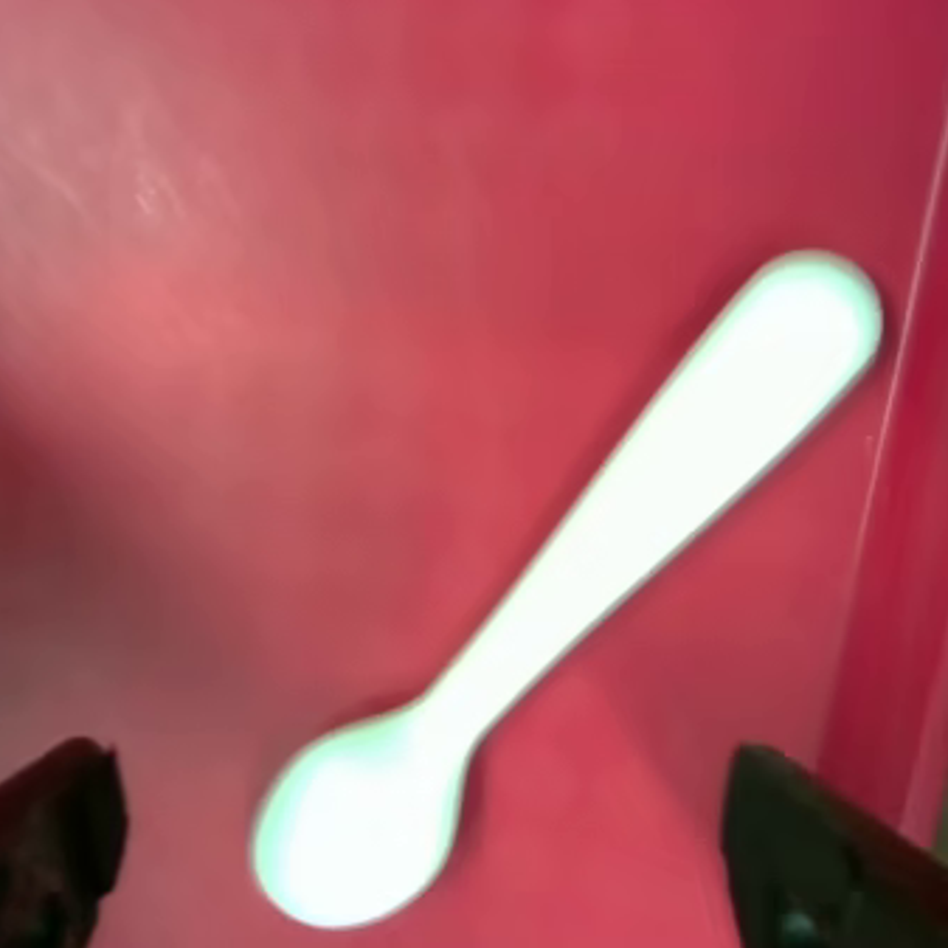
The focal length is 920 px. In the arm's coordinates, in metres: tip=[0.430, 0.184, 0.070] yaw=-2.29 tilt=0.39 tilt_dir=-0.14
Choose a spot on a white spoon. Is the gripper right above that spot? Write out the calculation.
White spoon: at (358, 817)
Spot straight below the gripper: (503, 604)
Offset right in the picture ~ -0.026 m
Offset up in the picture ~ -0.044 m
Picture right, in the arm's axes = (cos(yaw), sin(yaw)) = (cos(-2.29), sin(-2.29)) = (-0.659, -0.752)
Picture up, in the arm's axes = (-sin(yaw), cos(yaw)) = (0.752, -0.659)
Move = offset right * picture right + offset up * picture up = -0.026 * (-0.659, -0.752) + (-0.044) * (0.752, -0.659) = (-0.016, 0.049) m
Goal = tip + move = (0.430, 0.184) + (-0.016, 0.049) = (0.414, 0.233) m
Distance to move = sqrt((-0.016)**2 + 0.049**2) = 0.052 m
Lined up (within 0.02 m)? 0.052 >= 0.02, so no
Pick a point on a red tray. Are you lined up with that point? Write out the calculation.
Red tray: at (184, 260)
Spot straight below the gripper: (503, 604)
Offset right in the picture ~ -0.063 m
Offset up in the picture ~ 0.062 m
Picture right, in the arm's axes = (cos(yaw), sin(yaw)) = (cos(-2.29), sin(-2.29)) = (-0.659, -0.752)
Picture up, in the arm's axes = (-sin(yaw), cos(yaw)) = (0.752, -0.659)
Move = offset right * picture right + offset up * picture up = -0.063 * (-0.659, -0.752) + 0.062 * (0.752, -0.659) = (0.088, 0.007) m
Goal = tip + move = (0.430, 0.184) + (0.088, 0.007) = (0.518, 0.191) m
Distance to move = sqrt(0.088**2 + 0.007**2) = 0.088 m
Lined up (within 0.02 m)? 0.088 >= 0.02, so no
